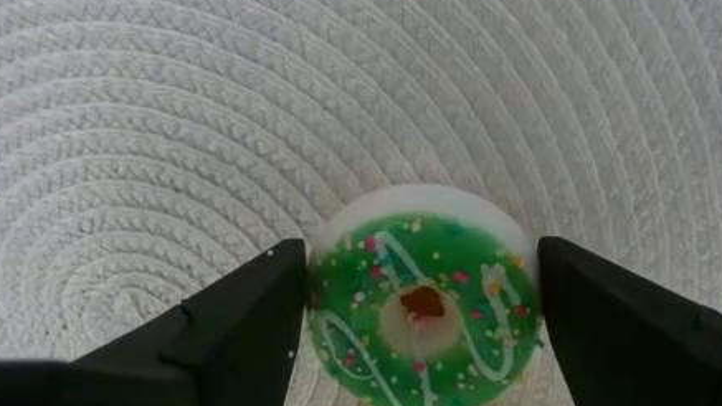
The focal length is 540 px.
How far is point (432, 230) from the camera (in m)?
0.09
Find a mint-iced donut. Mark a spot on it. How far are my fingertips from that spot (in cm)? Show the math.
Where the fingertips would meet: pixel (426, 266), depth ≈ 11.0 cm
Mint-iced donut: pixel (423, 301), depth ≈ 9.8 cm
Ahead = object depth - fingertip depth = 9.8 - 11.0 = -1.2 cm
Right of the fingertips ≈ -0.2 cm
Down from the fingertips ≈ 0.4 cm
Straight-line distance = √(ahead² + right² + down²) = √((-1.2)² + (-0.2)² + 0.4²) = 1.3 cm
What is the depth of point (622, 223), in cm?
10.7
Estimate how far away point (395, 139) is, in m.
0.11
